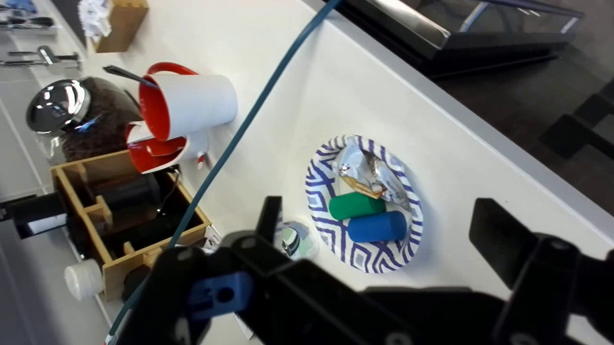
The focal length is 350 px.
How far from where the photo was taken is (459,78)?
42.7 centimetres

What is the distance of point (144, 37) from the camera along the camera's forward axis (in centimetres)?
69.0

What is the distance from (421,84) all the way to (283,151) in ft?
0.714

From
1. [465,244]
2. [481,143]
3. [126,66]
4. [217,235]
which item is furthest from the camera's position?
[126,66]

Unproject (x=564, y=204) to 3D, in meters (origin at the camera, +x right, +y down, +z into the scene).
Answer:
(0.193, 0.023, 0.267)

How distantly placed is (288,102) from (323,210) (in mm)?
147

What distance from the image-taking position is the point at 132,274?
2.016ft

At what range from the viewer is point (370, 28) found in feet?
1.304

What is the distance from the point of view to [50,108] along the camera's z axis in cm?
76.7

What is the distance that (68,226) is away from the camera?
0.684 metres

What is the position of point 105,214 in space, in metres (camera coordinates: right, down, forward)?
(-0.380, 0.076, 0.654)

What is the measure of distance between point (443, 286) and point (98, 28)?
72.3cm

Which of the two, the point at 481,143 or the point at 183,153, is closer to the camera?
the point at 481,143

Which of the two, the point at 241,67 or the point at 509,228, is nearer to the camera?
the point at 509,228

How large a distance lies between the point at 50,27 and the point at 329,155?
1207mm

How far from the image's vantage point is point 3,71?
1.051 metres

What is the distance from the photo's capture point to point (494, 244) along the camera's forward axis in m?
0.140

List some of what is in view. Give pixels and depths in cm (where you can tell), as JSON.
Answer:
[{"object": "green cylinder", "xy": [356, 206], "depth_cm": 38.1}, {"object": "dark teal cord", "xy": [249, 115]}, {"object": "blue cylinder", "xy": [376, 226], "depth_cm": 36.9}, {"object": "round blue-and-white patterned bowl", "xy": [314, 203], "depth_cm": 42.2}]
